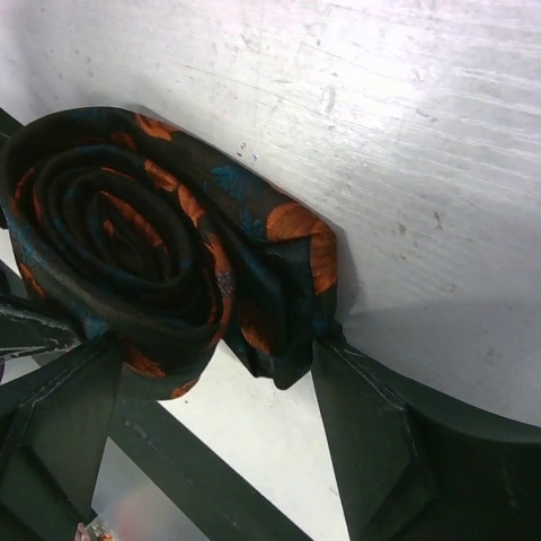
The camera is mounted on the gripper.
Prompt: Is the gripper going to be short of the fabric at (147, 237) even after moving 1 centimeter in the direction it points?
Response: Yes

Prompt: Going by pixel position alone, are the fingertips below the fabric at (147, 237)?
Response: Yes

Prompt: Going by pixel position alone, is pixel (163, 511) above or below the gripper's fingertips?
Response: Below

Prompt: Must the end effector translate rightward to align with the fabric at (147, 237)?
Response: No

